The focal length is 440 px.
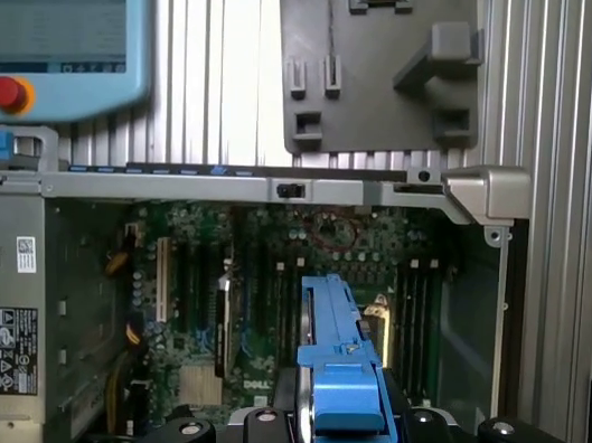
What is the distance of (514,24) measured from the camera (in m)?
0.46

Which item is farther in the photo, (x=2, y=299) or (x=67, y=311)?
(x=67, y=311)

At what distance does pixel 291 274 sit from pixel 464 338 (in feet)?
0.58

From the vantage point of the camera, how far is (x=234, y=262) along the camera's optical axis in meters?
0.39

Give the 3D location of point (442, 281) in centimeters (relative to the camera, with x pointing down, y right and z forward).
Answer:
(6.3, 15.3, 45.9)

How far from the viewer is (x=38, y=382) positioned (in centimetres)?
31.9

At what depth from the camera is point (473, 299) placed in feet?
1.27

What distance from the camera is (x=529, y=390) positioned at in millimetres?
492

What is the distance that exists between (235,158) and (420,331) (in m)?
0.27

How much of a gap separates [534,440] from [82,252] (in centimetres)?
35.5

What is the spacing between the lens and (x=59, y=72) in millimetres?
430

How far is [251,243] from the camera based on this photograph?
18.04 inches

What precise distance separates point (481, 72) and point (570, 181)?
0.506ft

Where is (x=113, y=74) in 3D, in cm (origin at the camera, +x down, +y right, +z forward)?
(-14.3, -17.7, 42.4)

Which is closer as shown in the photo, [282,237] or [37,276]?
[37,276]

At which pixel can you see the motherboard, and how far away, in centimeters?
(281,279), 45.5 centimeters

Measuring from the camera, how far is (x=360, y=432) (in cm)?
9.6

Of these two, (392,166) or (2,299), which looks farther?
(392,166)
